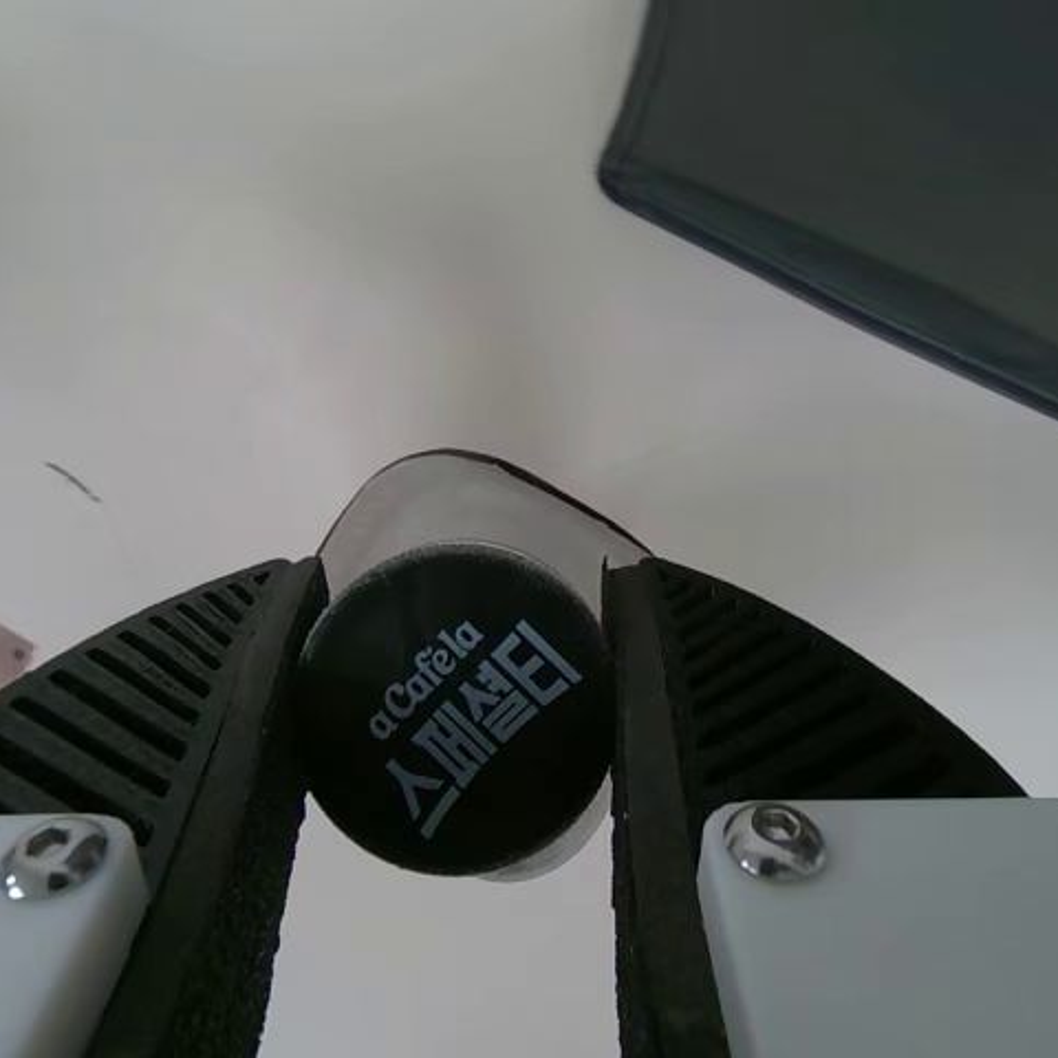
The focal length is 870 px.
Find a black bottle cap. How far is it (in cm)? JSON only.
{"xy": [455, 695], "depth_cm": 9.7}
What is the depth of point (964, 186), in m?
0.227
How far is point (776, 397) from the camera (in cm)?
31.8
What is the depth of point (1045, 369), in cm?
29.7
